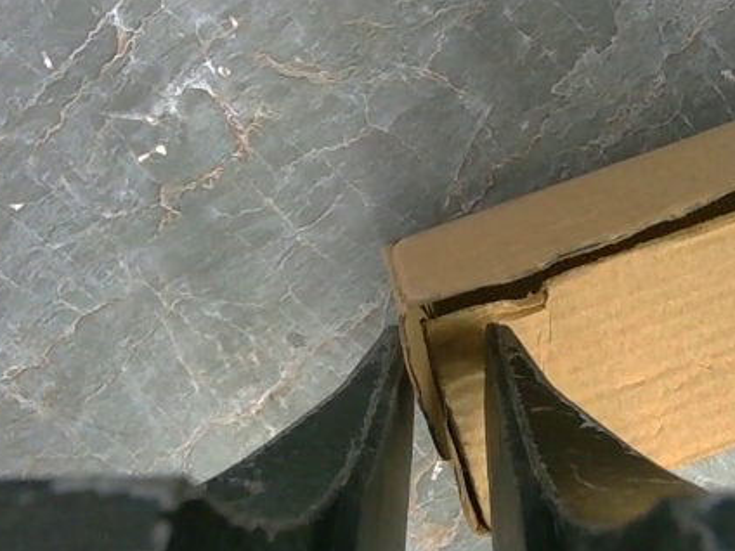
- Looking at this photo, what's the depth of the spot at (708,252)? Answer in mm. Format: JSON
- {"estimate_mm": 144}
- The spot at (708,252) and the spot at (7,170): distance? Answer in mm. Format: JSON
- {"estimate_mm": 207}
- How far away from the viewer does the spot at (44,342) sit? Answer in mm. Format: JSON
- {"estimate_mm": 248}
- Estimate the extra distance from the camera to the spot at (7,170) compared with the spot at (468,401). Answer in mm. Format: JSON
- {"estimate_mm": 101}
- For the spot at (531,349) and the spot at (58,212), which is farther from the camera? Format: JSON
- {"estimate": "spot at (58,212)"}
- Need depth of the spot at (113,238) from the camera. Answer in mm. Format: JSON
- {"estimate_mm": 245}
